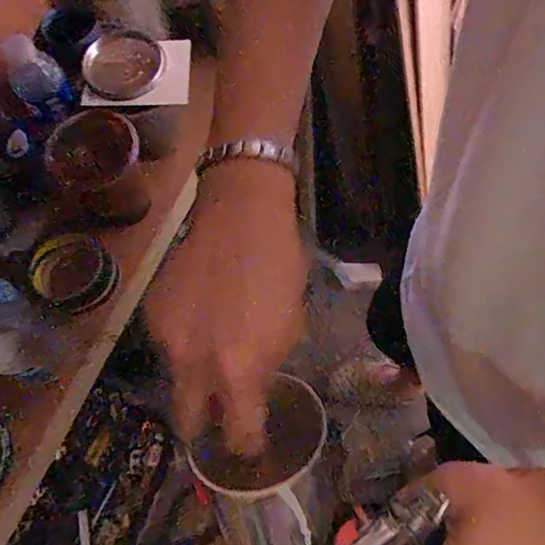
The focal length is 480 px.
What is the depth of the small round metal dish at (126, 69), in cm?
55.8
